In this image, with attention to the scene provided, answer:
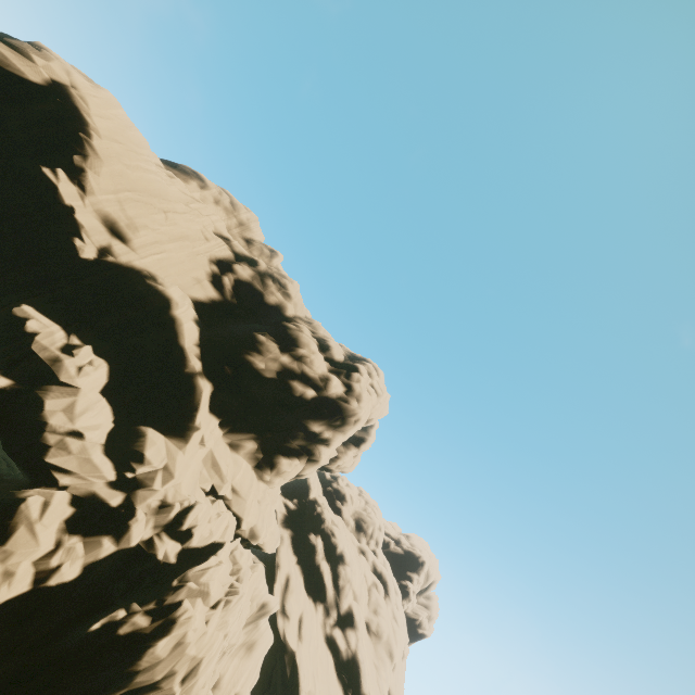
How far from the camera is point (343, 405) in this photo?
90.6 ft

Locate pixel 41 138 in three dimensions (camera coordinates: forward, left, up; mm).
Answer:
(19688, 17319, 11843)

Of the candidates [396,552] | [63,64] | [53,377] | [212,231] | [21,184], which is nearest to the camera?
[53,377]

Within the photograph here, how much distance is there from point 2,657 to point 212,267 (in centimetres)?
2510

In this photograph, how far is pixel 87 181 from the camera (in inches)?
802

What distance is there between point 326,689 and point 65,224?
130ft

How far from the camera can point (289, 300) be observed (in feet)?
113

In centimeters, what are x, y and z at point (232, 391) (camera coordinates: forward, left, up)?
(2317, 764, -293)

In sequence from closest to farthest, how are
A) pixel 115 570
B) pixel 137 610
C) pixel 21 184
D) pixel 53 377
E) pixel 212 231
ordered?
pixel 137 610
pixel 115 570
pixel 53 377
pixel 21 184
pixel 212 231

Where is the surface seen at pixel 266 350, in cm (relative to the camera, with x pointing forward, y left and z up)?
(2505, 583, -20)

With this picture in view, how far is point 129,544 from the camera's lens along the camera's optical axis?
14.9m

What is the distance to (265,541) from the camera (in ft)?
72.5

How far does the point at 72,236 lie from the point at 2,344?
23.4 ft

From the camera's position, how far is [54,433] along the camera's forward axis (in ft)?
48.8

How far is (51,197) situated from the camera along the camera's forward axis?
1917 centimetres

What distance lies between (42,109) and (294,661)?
42867mm

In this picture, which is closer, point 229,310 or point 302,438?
point 302,438

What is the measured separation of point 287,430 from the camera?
25484 millimetres

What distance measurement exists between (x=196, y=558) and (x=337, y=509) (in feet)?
126

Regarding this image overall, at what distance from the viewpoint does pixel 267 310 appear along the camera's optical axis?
1276 inches

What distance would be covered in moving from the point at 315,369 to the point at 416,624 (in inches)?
2579

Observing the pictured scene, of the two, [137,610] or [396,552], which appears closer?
[137,610]

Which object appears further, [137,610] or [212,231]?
[212,231]
